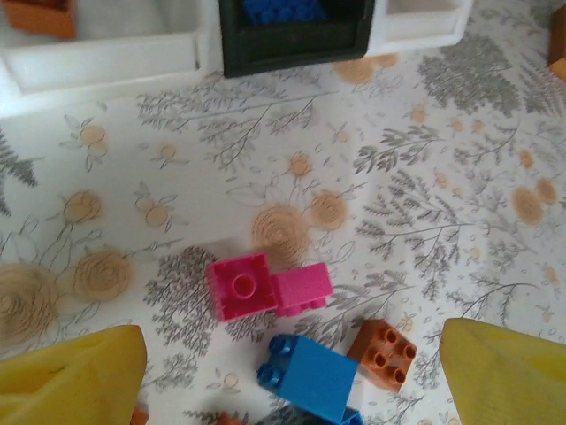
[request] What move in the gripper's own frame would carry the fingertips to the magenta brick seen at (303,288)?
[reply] 0.8 cm right, 4.8 cm down, 8.3 cm forward
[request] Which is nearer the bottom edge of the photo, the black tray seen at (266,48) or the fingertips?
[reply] The fingertips
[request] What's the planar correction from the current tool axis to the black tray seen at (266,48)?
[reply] 1.5 cm left, 7.1 cm up
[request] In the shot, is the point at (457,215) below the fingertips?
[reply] No
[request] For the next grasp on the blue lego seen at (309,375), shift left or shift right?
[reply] Right
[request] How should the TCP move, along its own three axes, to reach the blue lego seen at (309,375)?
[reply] 1.0 cm right, 8.0 cm down, 5.3 cm forward
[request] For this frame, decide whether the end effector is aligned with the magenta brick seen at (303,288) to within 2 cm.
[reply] No
